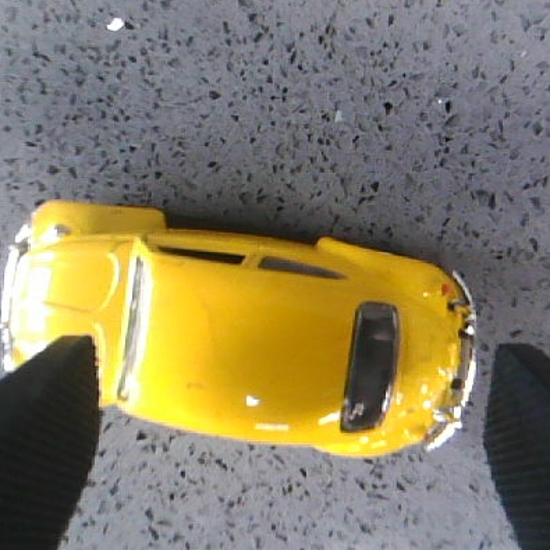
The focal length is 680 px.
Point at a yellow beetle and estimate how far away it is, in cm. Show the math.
Pixel: (329, 344)
Edge pixels: (221, 434), (254, 235)
Size in the image = sqrt((254 - 221)^2 + (434 - 235)^2) = 202 px
Real size ≈ 4.2 cm
Distance from the camera = focal length * real size / size in the image = 680 * 4.2 / 202 = 14.1 cm
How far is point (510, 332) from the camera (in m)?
0.167
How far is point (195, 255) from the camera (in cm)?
14.2
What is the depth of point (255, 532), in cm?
17.6
